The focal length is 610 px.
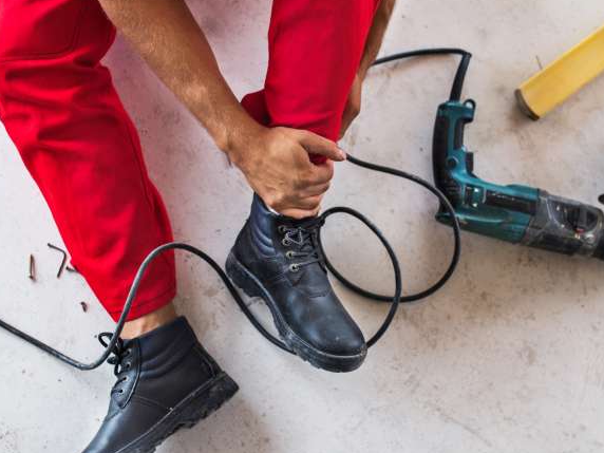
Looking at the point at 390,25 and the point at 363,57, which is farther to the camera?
the point at 390,25

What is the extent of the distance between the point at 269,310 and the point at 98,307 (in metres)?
0.32

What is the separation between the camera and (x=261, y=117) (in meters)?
0.96

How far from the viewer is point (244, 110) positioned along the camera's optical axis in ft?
2.99

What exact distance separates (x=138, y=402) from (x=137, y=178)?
1.22 ft

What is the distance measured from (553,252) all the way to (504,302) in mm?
145

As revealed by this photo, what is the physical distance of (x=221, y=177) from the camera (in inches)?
48.2

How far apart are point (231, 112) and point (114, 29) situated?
35 centimetres

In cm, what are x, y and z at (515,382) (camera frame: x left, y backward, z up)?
(-41, -117, -30)

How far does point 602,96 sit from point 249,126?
0.81m

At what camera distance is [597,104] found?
1253mm

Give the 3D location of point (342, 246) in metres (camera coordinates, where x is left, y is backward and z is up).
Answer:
(-0.08, -1.21, -0.04)

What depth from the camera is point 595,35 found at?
1207 millimetres

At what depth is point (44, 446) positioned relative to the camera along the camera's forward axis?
3.76ft

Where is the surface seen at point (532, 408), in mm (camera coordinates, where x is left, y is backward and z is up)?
(-438, -1165, -342)

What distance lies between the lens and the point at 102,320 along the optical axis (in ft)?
3.87

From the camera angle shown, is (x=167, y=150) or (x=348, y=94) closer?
(x=348, y=94)

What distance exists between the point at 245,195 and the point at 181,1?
416mm

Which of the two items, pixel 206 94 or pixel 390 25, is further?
pixel 390 25

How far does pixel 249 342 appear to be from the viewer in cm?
118

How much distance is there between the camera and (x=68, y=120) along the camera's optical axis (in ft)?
3.26

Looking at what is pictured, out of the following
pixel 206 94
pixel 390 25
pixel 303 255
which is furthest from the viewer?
pixel 390 25

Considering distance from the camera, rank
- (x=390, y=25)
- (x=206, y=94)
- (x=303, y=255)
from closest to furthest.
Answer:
(x=206, y=94) → (x=303, y=255) → (x=390, y=25)
